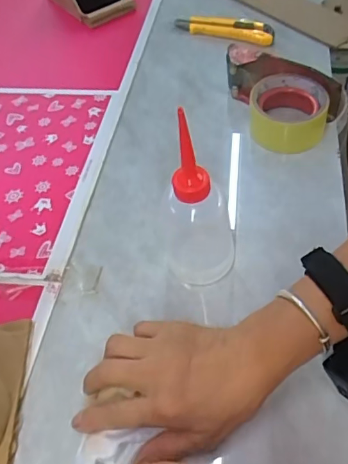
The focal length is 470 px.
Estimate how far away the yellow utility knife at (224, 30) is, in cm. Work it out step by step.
Opposite edges: (176, 19), (274, 36)
Physical size across the view ≈ 14.8 cm
Size in the image = sqrt((274 - 176)^2 + (36 - 19)^2) = 99 px
Distance from the camera = focal length * physical size / size in the image = 470 * 14.8 / 99 = 70.3 cm
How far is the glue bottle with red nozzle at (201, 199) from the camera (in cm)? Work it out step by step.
Opposite edges: (182, 108), (182, 283)
Physical size across the view ≈ 14.9 cm
Size in the image = 283 - 108 = 175 px
Distance from the camera = focal length * physical size / size in the image = 470 * 14.9 / 175 = 40.0 cm
